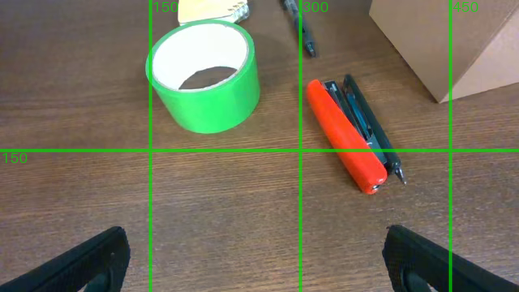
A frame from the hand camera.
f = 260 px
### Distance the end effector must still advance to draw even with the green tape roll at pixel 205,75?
approx. 0.201 meters

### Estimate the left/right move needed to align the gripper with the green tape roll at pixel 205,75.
0.056 meters to the left

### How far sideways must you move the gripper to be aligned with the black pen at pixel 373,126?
0.087 meters to the right

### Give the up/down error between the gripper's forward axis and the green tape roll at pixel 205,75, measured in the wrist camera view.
0.020 meters up

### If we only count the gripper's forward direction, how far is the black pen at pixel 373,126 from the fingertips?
approx. 0.118 meters

